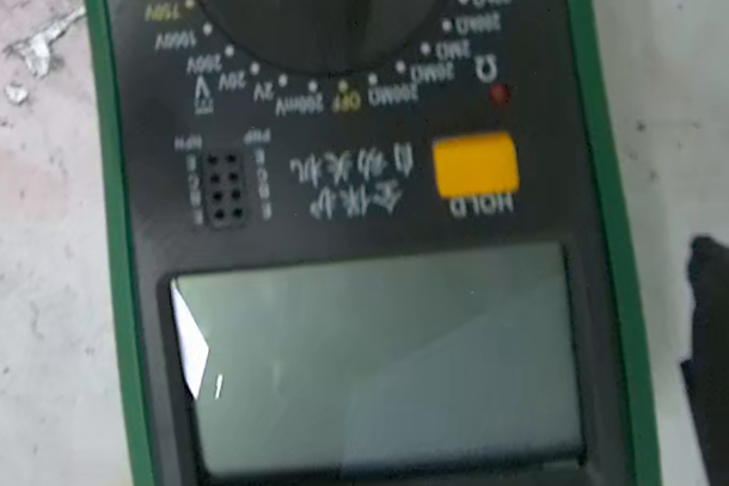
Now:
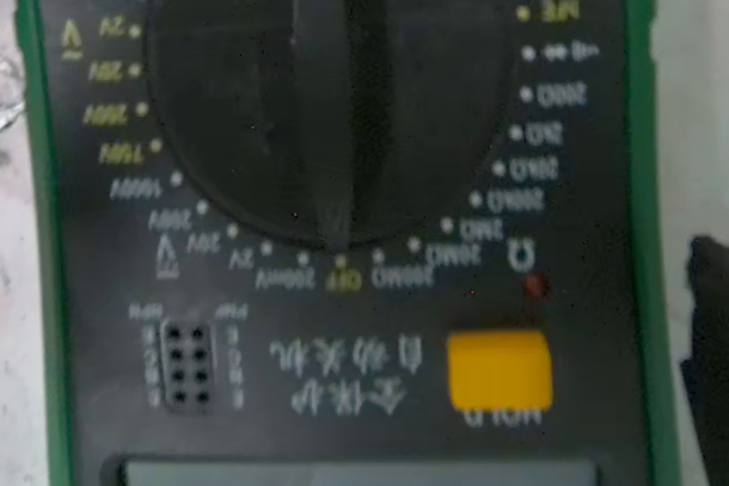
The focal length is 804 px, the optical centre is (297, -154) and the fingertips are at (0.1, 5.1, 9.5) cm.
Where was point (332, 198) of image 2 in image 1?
[332, 33]
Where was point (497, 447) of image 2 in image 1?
[479, 235]
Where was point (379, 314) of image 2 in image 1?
[376, 128]
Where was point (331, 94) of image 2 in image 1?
out of view
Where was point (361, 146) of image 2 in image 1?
out of view
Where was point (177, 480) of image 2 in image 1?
[217, 292]
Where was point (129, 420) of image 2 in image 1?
[178, 239]
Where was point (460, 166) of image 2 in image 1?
out of view
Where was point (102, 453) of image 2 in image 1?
[156, 270]
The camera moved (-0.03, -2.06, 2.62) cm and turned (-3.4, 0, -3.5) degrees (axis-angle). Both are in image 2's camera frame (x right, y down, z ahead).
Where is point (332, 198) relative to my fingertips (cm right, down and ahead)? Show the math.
In image 1: (332, 33)
Lens distortion: small
Corrected for the turn = (332, 33) rotated by (3.4, 0, 3.5) degrees = (322, -15)
Disparity in y = -15 - 198 = -213 px
Pixels from centre = -15 - (-154) = 139 px
Depth = (focal length * move down - pixels from centre * move ahead) / disparity = (804 * (-2.06) - 139 * 2.62) / (-213) = (-1656.24 - 364.18) / (-213) = -2020.42 / (-213) = 9.5 cm
Right of the camera ~ 0.4 cm
Down from the camera ~ 3.9 cm
From the fingertips = (right, down, depth) - fingertips = (0.4, 3.9, 9.5) - (0.1, 5.1, 9.5) = (0.3, -1.2, 0.0) cm
If I closed now, would that point be between the fingertips? maybe
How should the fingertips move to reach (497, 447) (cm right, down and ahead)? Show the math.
In image 1: (479, 235)
Lens distortion: small
Corrected for the turn = (479, 235) rotated by (3.4, 0, 3.5) degrees = (452, 188)
Disparity in y = 188 - 447 = -259 px
Pixels from centre = 188 - (-154) = 342 px
Depth = (focal length * move down - pixels from centre * move ahead) / disparity = (804 * (-2.06) - 342 * 2.62) / (-259) = (-1656.24 - 896.04) / (-259) = -2552.28 / (-259) = 9.9 cm
Right of the camera ~ 2.5 cm
Down from the camera ~ 6.9 cm
From the fingertips = (right, down, depth) - fingertips = (2.5, 6.9, 9.9) - (0.1, 5.1, 9.5) = (2.4, 1.8, 0.4) cm
If I closed now, would that point be between the fingertips? maybe
